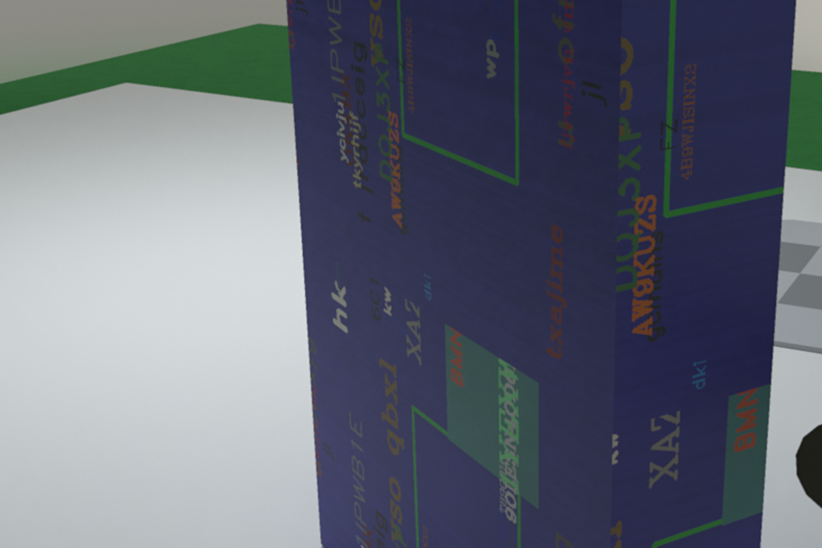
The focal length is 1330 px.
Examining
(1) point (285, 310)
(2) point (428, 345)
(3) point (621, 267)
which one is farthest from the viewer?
(1) point (285, 310)

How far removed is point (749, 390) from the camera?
0.352 m

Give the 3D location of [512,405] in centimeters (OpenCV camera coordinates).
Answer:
(2.9, 3.7, 37.6)

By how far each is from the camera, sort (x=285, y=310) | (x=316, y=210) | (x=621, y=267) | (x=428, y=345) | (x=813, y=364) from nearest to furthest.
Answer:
1. (x=621, y=267)
2. (x=428, y=345)
3. (x=316, y=210)
4. (x=813, y=364)
5. (x=285, y=310)

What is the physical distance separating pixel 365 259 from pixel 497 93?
0.365 feet

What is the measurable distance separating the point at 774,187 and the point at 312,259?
200 millimetres

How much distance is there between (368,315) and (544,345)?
4.34 inches

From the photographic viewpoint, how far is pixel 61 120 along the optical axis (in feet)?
4.194

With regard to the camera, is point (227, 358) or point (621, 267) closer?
point (621, 267)

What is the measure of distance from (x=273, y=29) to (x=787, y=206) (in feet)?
19.591

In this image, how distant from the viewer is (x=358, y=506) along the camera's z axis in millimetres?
494

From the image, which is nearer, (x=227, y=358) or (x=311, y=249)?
(x=311, y=249)

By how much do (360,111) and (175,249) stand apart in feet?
1.621

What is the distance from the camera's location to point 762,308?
1.135 ft

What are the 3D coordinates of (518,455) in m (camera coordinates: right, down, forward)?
(0.031, 0.052, 0.378)

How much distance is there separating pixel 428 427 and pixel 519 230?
0.098 meters

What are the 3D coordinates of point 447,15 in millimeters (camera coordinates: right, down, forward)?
(10, -71, 367)

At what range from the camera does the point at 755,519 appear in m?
0.368

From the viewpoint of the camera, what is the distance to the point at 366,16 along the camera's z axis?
411 millimetres

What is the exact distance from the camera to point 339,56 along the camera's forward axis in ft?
1.423

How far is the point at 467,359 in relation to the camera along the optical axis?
39.4 centimetres

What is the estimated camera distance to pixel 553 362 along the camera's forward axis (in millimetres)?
352
